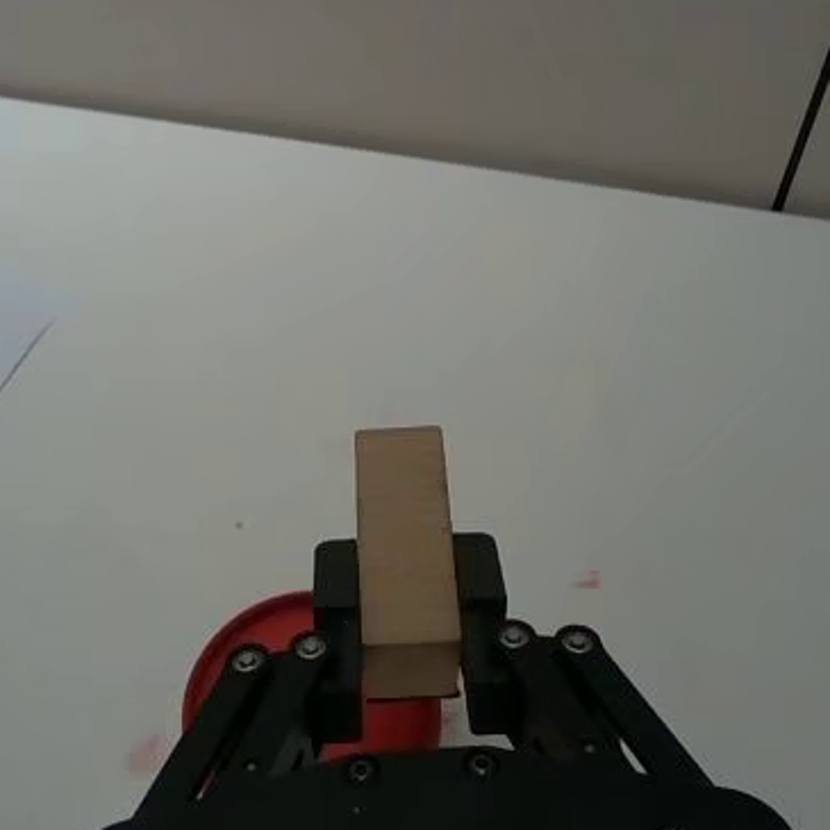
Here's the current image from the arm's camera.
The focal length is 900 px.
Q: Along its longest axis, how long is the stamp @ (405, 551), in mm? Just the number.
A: 50
